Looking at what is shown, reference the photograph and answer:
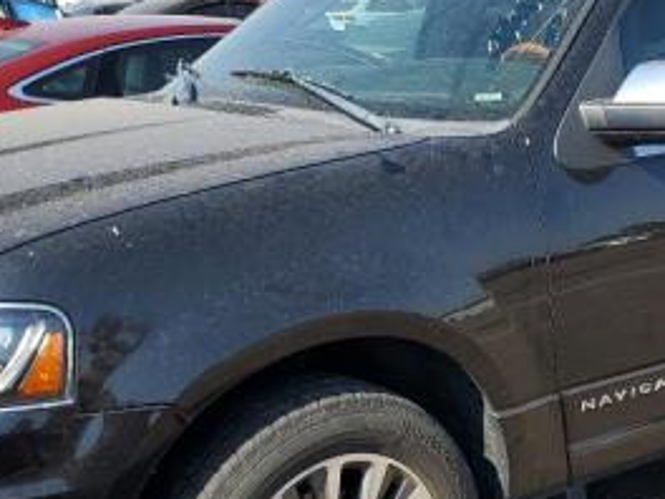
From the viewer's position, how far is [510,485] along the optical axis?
123 inches

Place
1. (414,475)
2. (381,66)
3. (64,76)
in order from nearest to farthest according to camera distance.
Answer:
(414,475), (381,66), (64,76)

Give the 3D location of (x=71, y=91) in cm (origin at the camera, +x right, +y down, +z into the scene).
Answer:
(-131, -79, 668)

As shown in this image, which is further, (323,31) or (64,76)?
(64,76)

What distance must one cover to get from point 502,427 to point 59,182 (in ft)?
3.84

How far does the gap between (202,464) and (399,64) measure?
137cm

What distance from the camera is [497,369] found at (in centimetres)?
300

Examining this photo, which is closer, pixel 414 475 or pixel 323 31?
pixel 414 475

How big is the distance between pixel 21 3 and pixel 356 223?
19.5 metres

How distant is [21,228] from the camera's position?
2.61 m

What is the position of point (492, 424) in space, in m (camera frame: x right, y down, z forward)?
(0.39, 0.42, 3.07)

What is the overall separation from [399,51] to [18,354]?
1.56 m

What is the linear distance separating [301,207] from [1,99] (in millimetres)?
3945

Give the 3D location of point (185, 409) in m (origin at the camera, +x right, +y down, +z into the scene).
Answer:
(-0.29, 0.32, 2.58)

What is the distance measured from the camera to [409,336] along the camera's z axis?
2.87 meters

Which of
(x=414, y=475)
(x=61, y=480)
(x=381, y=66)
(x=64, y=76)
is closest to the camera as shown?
(x=61, y=480)

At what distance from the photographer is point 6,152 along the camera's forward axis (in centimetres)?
323

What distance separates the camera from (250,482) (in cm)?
267

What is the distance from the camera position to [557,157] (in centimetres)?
311

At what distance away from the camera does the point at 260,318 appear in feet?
8.70

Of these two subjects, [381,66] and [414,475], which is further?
[381,66]

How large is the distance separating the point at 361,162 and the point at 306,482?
728 mm

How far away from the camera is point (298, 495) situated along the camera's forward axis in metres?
2.81
